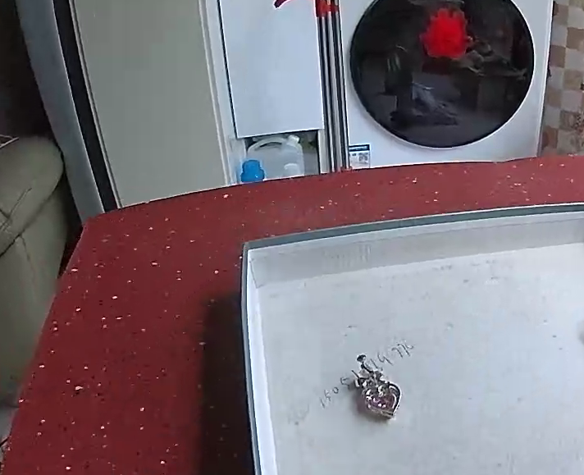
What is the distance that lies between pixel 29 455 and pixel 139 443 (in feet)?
0.237

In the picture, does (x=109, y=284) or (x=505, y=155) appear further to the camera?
(x=505, y=155)

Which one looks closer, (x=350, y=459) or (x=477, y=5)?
(x=350, y=459)

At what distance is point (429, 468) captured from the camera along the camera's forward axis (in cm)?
20.4

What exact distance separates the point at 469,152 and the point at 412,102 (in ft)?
0.744

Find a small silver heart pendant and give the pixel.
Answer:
[378, 397]

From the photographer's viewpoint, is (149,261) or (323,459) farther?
(149,261)

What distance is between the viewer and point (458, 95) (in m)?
1.271

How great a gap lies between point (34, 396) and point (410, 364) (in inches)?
9.19

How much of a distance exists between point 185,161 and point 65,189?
32.7 centimetres

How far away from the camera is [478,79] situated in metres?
1.247

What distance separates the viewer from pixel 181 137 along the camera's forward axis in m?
1.034

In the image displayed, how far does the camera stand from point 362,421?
0.232 m

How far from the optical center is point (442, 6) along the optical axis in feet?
3.764

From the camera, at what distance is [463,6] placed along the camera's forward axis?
1.146 m

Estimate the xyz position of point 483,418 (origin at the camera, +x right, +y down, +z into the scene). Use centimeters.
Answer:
(9.3, 8.7, 22.2)

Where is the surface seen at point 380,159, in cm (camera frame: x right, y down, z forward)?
(23.9, -21.9, 137.4)

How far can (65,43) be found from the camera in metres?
0.914
